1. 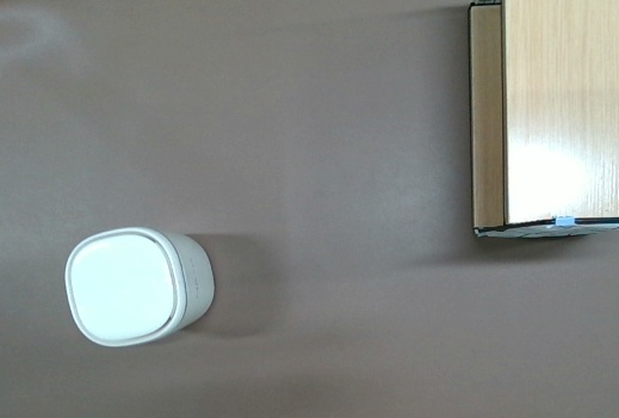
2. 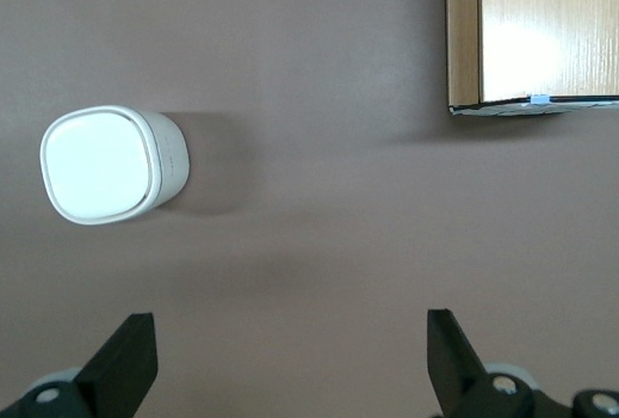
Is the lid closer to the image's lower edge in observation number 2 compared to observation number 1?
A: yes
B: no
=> B: no
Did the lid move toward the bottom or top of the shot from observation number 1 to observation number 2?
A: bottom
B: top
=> B: top
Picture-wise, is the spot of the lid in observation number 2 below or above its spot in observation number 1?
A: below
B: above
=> B: above
